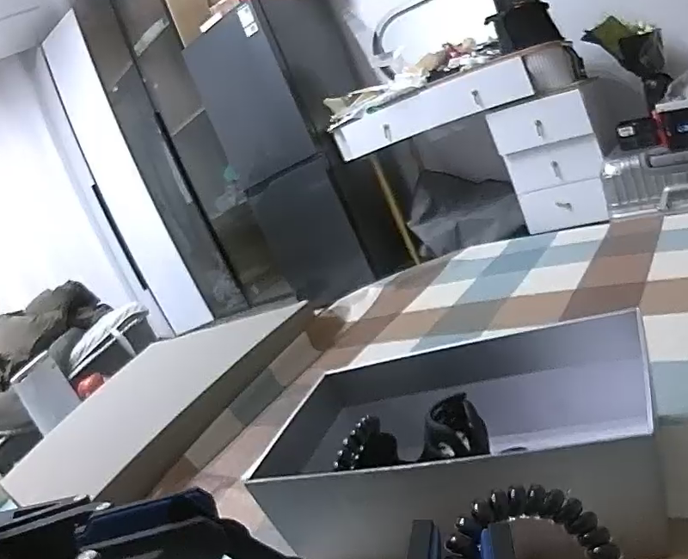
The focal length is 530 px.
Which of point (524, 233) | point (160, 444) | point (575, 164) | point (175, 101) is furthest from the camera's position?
point (175, 101)

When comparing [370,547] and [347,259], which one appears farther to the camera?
[347,259]

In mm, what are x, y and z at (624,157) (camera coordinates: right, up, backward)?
(749, 375, -1310)

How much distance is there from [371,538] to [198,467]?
24.9 cm

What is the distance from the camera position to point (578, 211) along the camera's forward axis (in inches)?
65.87

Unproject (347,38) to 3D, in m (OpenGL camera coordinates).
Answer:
(-0.036, 1.164, -2.375)

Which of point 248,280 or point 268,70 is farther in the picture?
point 248,280

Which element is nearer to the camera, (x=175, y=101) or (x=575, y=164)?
(x=575, y=164)

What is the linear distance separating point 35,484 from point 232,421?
0.899 feet

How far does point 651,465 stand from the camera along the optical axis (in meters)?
0.15

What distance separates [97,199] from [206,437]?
3.22 m

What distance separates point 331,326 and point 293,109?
1704mm

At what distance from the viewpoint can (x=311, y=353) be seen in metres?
0.55

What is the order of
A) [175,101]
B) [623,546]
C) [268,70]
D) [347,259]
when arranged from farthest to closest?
[175,101], [347,259], [268,70], [623,546]

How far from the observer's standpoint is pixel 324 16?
7.563ft

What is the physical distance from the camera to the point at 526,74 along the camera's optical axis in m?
1.56

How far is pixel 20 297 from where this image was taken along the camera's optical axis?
287.0cm

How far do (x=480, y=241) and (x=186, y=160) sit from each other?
1.65 meters

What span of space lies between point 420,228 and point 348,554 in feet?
6.38

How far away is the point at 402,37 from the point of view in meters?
2.14

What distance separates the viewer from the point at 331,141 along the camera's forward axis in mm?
2186

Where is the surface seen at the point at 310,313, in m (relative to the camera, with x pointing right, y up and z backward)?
(-0.037, -0.036, -0.576)

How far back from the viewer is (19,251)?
2.91 metres
